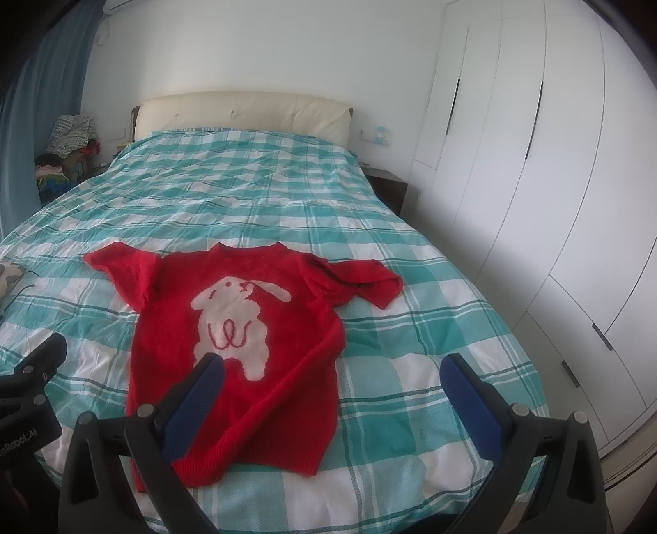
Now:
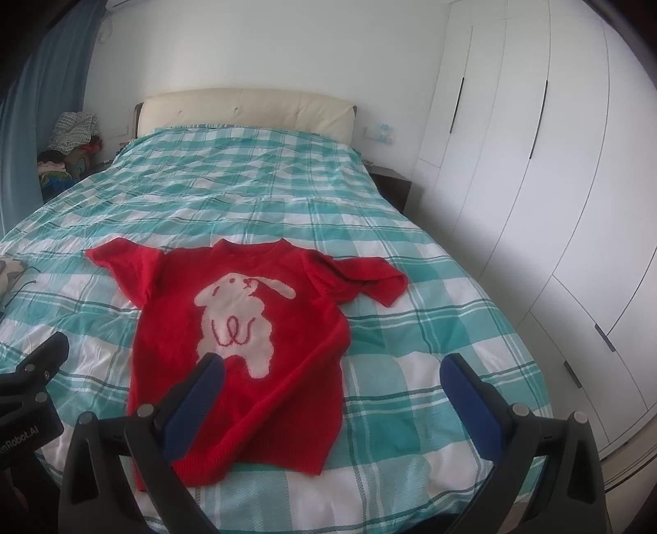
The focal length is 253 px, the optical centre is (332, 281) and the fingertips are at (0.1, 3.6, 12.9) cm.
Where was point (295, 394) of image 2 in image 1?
[290, 396]
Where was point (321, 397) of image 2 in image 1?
[317, 399]
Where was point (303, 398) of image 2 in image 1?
[299, 399]
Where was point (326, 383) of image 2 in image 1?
[322, 385]
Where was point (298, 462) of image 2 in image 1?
[294, 463]
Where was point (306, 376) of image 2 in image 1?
[302, 378]
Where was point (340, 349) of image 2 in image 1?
[335, 351]
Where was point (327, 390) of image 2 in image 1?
[323, 392]
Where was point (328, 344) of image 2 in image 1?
[324, 346]
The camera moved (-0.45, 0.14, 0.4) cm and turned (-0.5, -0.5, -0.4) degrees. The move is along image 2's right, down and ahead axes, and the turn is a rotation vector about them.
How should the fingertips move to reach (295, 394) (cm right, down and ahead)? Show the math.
Match in image 1: (290, 396)
Lens distortion: small
With the camera's turn undone = (290, 396) rotated by (0.5, 0.5, 0.4) degrees = (292, 393)
Parallax in x = 292 - 295 = -3 px, too small to triangulate
Depth ~ 27.9 cm
Right of the camera ~ -4.4 cm
Down from the camera ~ 13.5 cm
From the fingertips = (right, down, depth) - fingertips = (-4.4, 13.5, 27.9) - (0.1, 3.6, 12.9) = (-4.5, 9.9, 15.0) cm
Is that point where the fingertips would close? no
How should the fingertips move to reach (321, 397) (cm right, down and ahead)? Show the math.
Match in image 1: (317, 399)
Lens distortion: small
With the camera's turn undone = (317, 399) rotated by (0.5, 0.5, 0.4) degrees = (318, 396)
Parallax in x = 318 - 321 = -3 px, too small to triangulate
Depth ~ 29.1 cm
Right of the camera ~ -1.3 cm
Down from the camera ~ 14.3 cm
From the fingertips = (right, down, depth) - fingertips = (-1.3, 14.3, 29.1) - (0.1, 3.6, 12.9) = (-1.4, 10.7, 16.2) cm
Is that point where the fingertips would close? no
